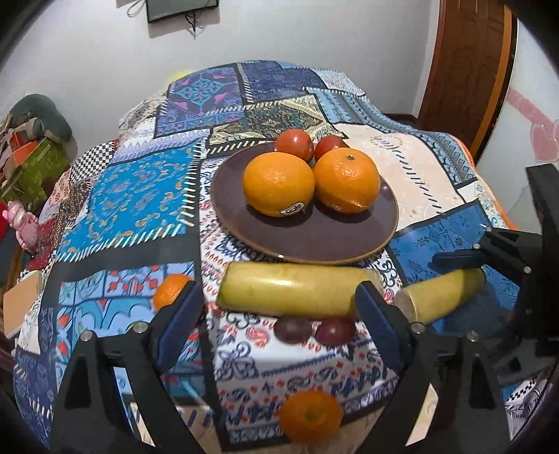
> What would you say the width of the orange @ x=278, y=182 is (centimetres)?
6.0 centimetres
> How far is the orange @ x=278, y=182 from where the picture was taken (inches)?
6.6 inches
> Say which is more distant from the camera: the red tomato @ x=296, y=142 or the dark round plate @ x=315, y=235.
the red tomato
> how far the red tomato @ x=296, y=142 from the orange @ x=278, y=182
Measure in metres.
0.086 metres
